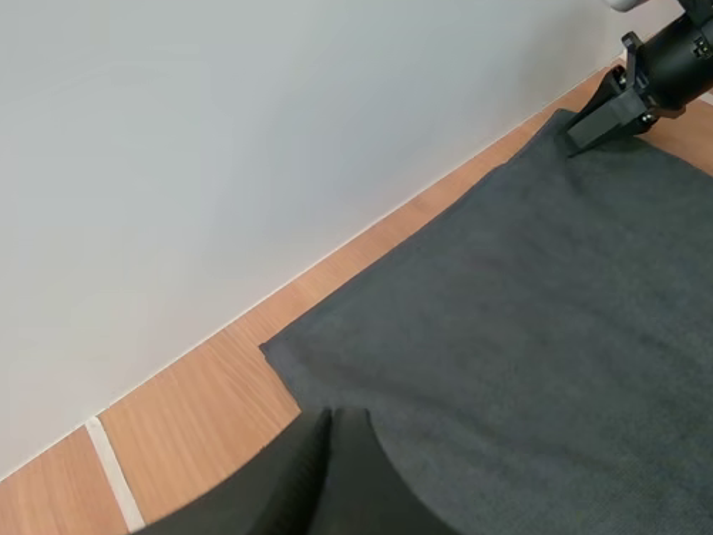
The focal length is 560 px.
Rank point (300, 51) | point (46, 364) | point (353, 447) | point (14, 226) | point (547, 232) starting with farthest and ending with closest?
1. point (547, 232)
2. point (46, 364)
3. point (300, 51)
4. point (14, 226)
5. point (353, 447)

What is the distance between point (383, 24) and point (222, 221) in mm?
176

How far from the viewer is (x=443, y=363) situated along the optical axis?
1.357 ft

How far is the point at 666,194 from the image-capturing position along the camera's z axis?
44.9 centimetres

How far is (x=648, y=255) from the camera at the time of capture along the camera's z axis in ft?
1.394

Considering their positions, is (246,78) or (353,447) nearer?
(353,447)

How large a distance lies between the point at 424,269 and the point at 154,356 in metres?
0.235

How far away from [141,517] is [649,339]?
15.56 inches

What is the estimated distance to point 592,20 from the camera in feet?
1.639

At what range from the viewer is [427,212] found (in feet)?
1.656

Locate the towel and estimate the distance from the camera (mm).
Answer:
(569, 325), 409 mm

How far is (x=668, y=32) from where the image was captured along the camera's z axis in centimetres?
38.0

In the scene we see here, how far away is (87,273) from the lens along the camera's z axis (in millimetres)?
374

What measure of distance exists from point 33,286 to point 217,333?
15.8 centimetres

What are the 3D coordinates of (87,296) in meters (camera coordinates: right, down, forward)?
(-0.182, 0.020, 0.385)

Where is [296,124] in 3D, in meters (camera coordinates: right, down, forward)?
(-0.041, -0.099, 0.390)

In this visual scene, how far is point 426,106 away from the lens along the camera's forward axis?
1.478ft

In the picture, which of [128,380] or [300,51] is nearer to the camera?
[300,51]
